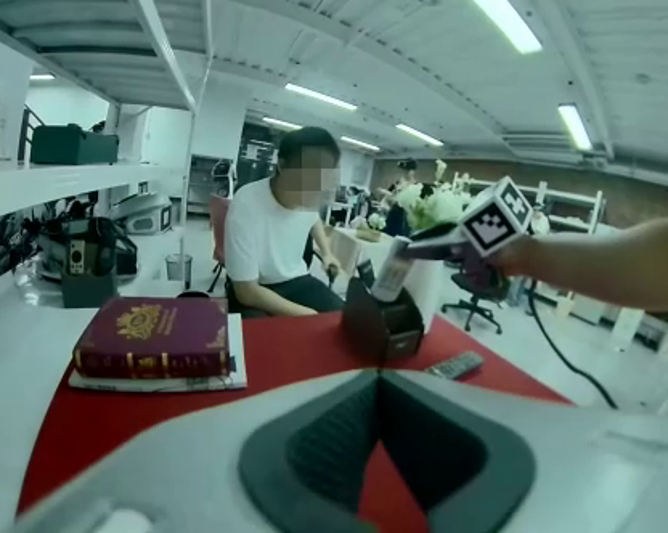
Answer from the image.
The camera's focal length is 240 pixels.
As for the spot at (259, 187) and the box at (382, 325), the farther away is the spot at (259, 187).
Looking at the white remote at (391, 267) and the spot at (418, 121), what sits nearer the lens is the white remote at (391, 267).
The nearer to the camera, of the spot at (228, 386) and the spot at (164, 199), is the spot at (228, 386).
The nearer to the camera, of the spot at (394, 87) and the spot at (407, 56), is the spot at (407, 56).
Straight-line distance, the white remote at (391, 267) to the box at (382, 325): 4.1 inches.
